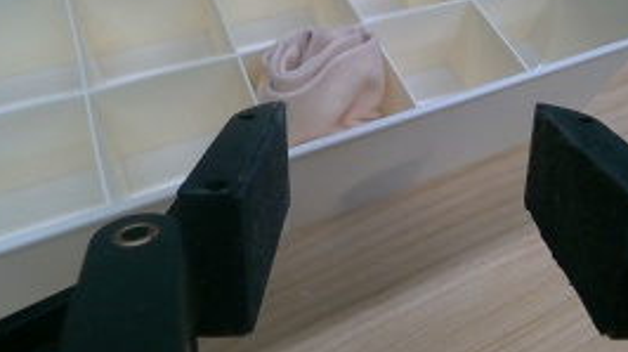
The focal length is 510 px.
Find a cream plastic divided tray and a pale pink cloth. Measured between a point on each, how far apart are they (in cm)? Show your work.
Cream plastic divided tray: pixel (12, 48), depth ≈ 23.0 cm
Pale pink cloth: pixel (324, 72), depth ≈ 19.4 cm
Gap in the image plane ≈ 14.4 cm
Depth gap = 23.0 − 19.4 = 3.6 cm
Straight-line distance = √(gap in the image plane² + depth gap²) = √(14.4² + 3.6²) = 14.8 cm
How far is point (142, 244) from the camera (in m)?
0.065
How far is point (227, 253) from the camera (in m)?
0.073
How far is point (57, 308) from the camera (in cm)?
6.5
